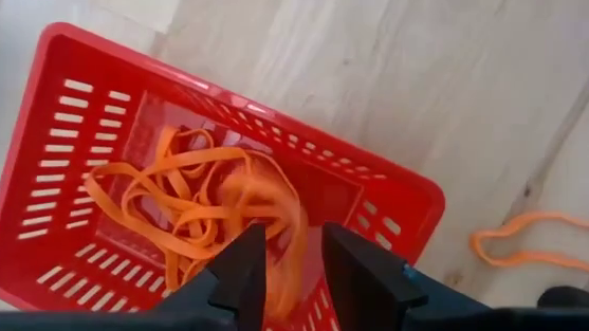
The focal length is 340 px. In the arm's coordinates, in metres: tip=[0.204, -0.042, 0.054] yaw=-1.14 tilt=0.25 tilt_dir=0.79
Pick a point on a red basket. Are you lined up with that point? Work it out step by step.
Red basket: at (62, 262)
Where the gripper would land: (291, 207)
Error right in the image ≈ -0.110 m
Error up in the image ≈ -0.026 m
Image right, in the arm's axes = (cos(yaw), sin(yaw)) = (cos(-1.14), sin(-1.14)) = (0.418, -0.909)
Image up, in the arm's axes = (-sin(yaw), cos(yaw)) = (0.909, 0.418)
Move = error right * image right + error up * image up = -0.110 * (0.418, -0.909) + (-0.026) * (0.909, 0.418) = (-0.070, 0.089) m
New position = tip + move = (0.204, -0.042) + (-0.070, 0.089) = (0.134, 0.047) m
Distance to move = sqrt((-0.070)^2 + 0.089^2) = 0.113 m
Lined up (within 0.02 m)? 0.113 >= 0.02, so no
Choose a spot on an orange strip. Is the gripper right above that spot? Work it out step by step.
Orange strip: at (258, 195)
Where the gripper would land: (291, 207)
Error right in the image ≈ -0.016 m
Error up in the image ≈ 0.006 m
Image right, in the arm's axes = (cos(yaw), sin(yaw)) = (cos(-1.14), sin(-1.14)) = (0.418, -0.909)
Image up, in the arm's axes = (-sin(yaw), cos(yaw)) = (0.909, 0.418)
Move = error right * image right + error up * image up = -0.016 * (0.418, -0.909) + 0.006 * (0.909, 0.418) = (-0.001, 0.017) m
New position = tip + move = (0.204, -0.042) + (-0.001, 0.017) = (0.203, -0.025) m
Distance to move = sqrt((-0.001)^2 + 0.017^2) = 0.017 m
Lined up (within 0.02 m)? 0.017 < 0.02, so yes
